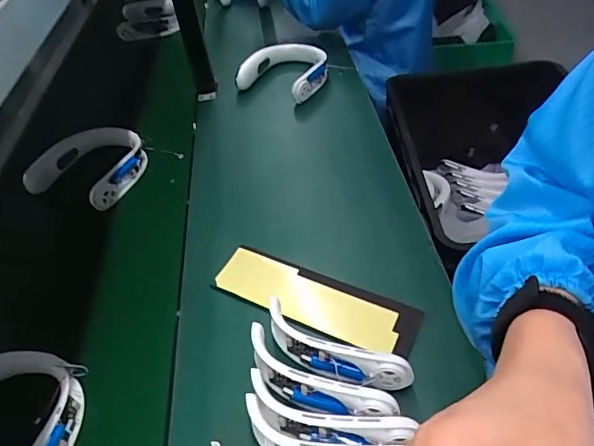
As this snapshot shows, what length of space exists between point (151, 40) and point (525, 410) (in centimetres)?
138.5

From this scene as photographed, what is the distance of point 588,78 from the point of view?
275 millimetres

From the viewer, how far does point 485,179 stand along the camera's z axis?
125.9 centimetres

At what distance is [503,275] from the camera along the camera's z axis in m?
0.29

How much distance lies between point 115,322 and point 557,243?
1080mm

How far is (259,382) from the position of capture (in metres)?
0.52

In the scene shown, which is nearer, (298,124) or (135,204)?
(135,204)

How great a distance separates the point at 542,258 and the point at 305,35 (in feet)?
3.90

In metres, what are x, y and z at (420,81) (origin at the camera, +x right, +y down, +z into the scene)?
(0.312, -0.358, 1.136)

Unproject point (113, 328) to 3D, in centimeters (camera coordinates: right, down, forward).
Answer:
(-46.2, 26.5, 113.0)

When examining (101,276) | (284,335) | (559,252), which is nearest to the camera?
(559,252)

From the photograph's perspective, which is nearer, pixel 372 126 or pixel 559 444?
pixel 559 444

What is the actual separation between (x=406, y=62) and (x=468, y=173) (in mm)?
379

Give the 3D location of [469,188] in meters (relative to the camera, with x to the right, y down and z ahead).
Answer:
(0.485, -0.096, 1.259)

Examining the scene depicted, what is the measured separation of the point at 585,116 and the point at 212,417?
50.5 cm

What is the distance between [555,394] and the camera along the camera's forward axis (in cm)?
18.9

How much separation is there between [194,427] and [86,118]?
4.610 ft

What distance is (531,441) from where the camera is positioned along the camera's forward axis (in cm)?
17.2

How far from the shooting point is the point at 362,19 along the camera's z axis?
130.4cm

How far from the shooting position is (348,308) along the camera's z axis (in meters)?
0.64

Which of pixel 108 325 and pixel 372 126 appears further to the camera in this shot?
pixel 372 126

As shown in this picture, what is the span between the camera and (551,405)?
184 millimetres

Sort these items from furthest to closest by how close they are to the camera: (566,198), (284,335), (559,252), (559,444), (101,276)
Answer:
(101,276)
(284,335)
(566,198)
(559,252)
(559,444)
